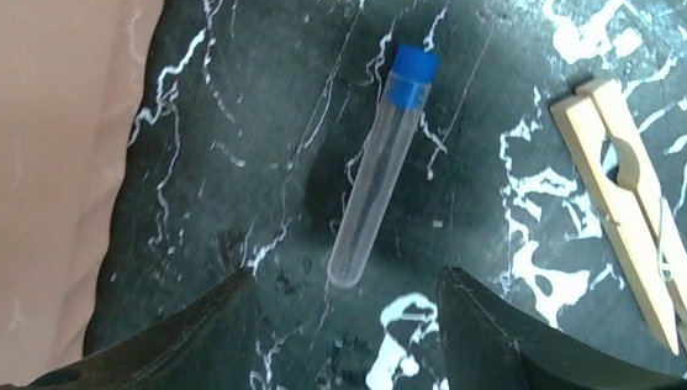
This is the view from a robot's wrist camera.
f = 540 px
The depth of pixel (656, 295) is 16.7 cm.
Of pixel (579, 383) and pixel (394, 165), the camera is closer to pixel (579, 383).
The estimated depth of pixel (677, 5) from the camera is 15.0 cm.
